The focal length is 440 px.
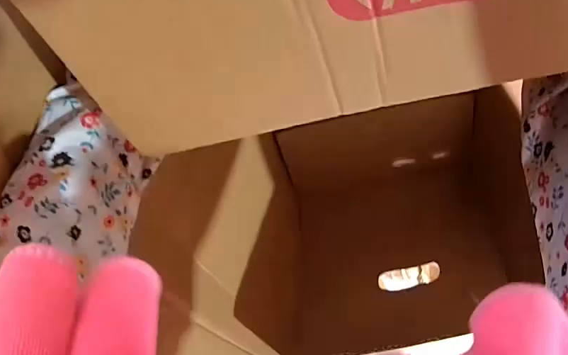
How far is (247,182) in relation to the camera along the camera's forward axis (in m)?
0.530

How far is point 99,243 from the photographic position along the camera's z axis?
0.245 m

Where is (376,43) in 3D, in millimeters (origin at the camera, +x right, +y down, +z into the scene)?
(40, -55, 173)

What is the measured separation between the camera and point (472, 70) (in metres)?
0.182

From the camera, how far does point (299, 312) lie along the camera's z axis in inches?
24.21

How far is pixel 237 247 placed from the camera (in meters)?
0.491

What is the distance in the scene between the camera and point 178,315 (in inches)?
14.72

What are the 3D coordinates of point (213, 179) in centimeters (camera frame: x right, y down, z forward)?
(-7.6, 0.2, 46.9)

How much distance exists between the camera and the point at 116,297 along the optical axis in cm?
12.7

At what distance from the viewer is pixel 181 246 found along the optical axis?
16.03 inches

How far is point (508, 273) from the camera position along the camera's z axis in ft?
1.917
